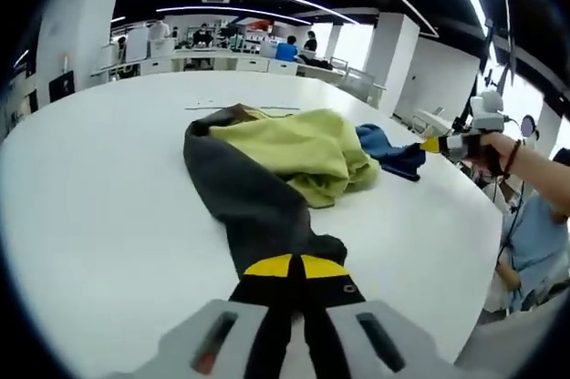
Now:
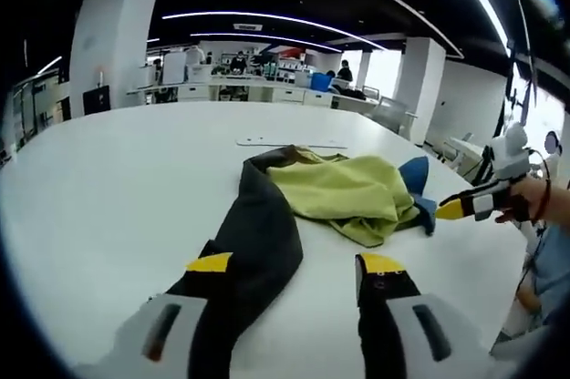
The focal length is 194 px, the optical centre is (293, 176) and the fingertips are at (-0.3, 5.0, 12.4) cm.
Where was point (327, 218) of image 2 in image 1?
[271, 173]
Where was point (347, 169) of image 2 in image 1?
[292, 123]
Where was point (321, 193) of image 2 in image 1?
[264, 149]
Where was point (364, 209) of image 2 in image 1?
[308, 165]
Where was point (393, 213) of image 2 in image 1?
[342, 169]
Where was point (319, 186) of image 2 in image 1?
[262, 142]
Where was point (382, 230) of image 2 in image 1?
[331, 188]
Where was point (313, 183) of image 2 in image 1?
[255, 139]
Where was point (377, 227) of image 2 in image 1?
[325, 184]
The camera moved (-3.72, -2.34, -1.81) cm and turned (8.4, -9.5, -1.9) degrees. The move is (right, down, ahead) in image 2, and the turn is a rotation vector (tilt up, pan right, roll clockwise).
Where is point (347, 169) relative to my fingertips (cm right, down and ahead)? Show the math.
Same point in image 1: (292, 123)
Lens distortion: small
Corrected for the turn = (292, 123) rotated by (-8.4, 9.5, 1.9) degrees = (325, 153)
Disparity in x = 325 - 347 = -22 px
Pixels from centre = 325 - 293 = 32 px
Depth = (focal length * move right - pixels from centre * move ahead) / disparity = (194 * (-3.72) - 32 * (-1.81)) / (-22) = (-721.68 - (-57.92)) / (-22) = -663.76 / (-22) = 30.2 cm
Right of the camera: about 8.7 cm
Down from the camera: about -1.2 cm
From the fingertips = (right, down, depth) - fingertips = (8.7, -1.2, 30.2) - (-0.3, 5.0, 12.4) = (9.0, -6.2, 17.8) cm
Between the fingers? no
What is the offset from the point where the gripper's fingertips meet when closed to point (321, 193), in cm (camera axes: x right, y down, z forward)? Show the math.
Same point in image 1: (264, 149)
Lens distortion: small
Corrected for the turn = (264, 149) rotated by (-8.4, 9.5, 1.9) degrees = (297, 177)
Disparity in x = 297 - 321 = -24 px
Pixels from centre = 297 - 293 = 4 px
Depth = (focal length * move right - pixels from centre * move ahead) / disparity = (194 * (-3.72) - 4 * (-1.81)) / (-24) = (-721.68 - (-7.24)) / (-24) = -714.44 / (-24) = 29.8 cm
Right of the camera = (x - centre x) * depth / focal length = (321 - 293) * 29.8 / 194 = 4.3 cm
Down from the camera = (y - centre y) * depth / focal length = (193 - 176) * 29.8 / 194 = 2.6 cm
From the fingertips = (right, down, depth) - fingertips = (4.3, 2.6, 29.8) - (-0.3, 5.0, 12.4) = (4.6, -2.4, 17.4) cm
Between the fingers? no
